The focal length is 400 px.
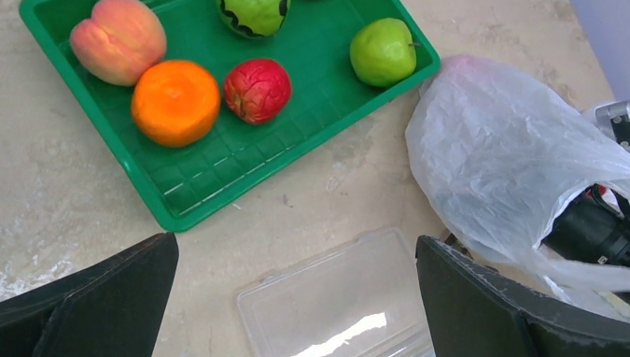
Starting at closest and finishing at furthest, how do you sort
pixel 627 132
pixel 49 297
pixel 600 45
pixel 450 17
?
pixel 49 297
pixel 627 132
pixel 450 17
pixel 600 45

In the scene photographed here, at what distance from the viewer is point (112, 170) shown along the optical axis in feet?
1.271

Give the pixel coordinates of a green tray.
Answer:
(194,165)

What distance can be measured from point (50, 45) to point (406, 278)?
422 millimetres

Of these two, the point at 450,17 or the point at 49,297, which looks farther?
the point at 450,17

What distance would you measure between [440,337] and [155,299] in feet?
0.292

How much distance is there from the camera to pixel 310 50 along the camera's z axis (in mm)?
496

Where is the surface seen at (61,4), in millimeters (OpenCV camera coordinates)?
(-227, -156, 356)

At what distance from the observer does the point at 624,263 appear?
30.8cm

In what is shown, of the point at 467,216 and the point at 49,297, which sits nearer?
the point at 49,297

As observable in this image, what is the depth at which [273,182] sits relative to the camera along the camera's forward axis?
440mm

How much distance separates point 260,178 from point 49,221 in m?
0.194

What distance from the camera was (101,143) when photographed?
390 millimetres

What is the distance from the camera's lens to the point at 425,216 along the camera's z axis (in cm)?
49.6

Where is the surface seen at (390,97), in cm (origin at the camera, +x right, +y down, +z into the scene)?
(8.4, -9.0, 44.5)

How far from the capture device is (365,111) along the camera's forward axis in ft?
1.405

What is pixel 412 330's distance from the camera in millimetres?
451

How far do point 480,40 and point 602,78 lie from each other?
26.4 centimetres

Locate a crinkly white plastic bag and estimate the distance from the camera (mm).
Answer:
(494, 155), 371 mm
